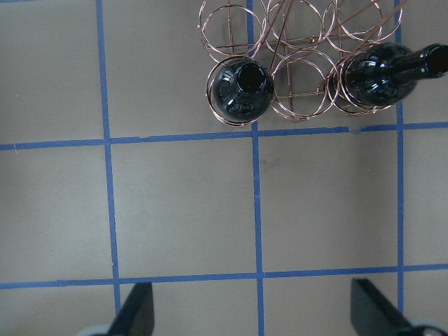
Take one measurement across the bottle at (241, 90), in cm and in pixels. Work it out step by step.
Actual size ≈ 6.9 cm
Endpoints: (217, 74), (267, 108)
Size in pixels = sqrt((267 - 217)^2 + (108 - 74)^2) = 60 px
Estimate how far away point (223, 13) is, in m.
0.519
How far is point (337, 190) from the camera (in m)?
0.537
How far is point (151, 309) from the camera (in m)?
0.144
